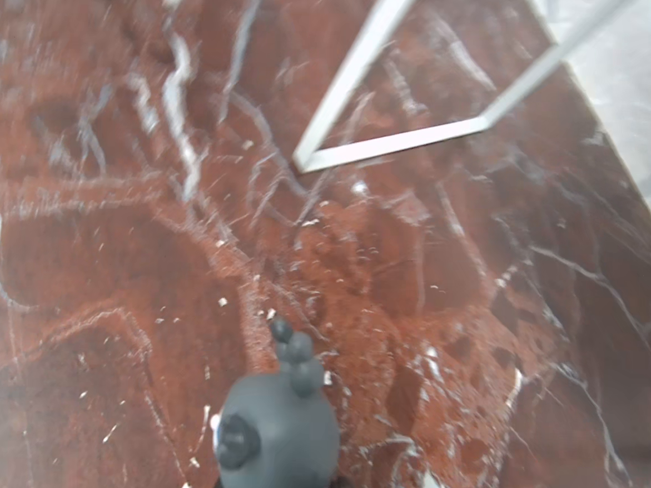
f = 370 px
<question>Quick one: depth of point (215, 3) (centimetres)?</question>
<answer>Along the camera's viewing axis, point (215, 3) is 27.6 centimetres out.</answer>
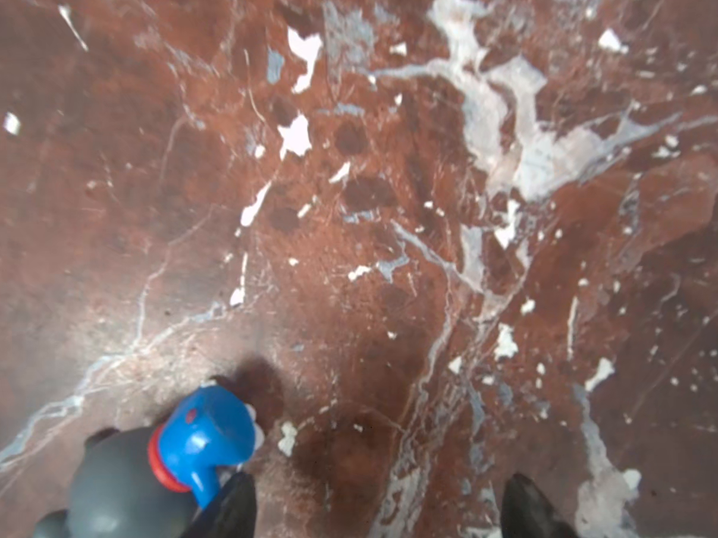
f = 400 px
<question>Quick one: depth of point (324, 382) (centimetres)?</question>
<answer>Along the camera's viewing axis, point (324, 382) is 11.7 centimetres out.</answer>
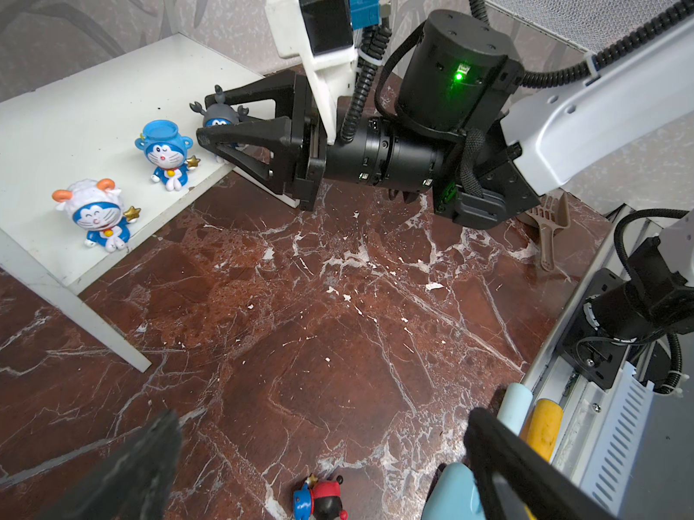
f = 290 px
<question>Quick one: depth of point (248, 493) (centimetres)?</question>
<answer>Along the camera's viewing axis, point (248, 493) is 27.2 centimetres out.</answer>
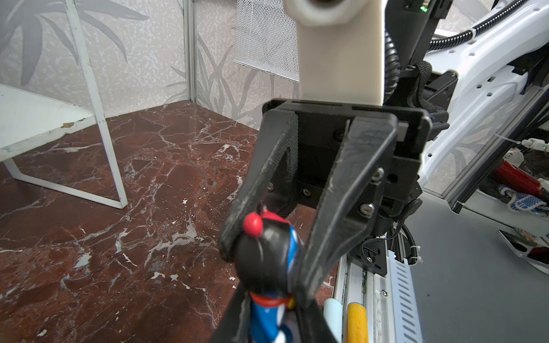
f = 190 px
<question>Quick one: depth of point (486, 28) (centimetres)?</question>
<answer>Along the camera's viewing axis, point (486, 28) is 22.0 centimetres out.</answer>
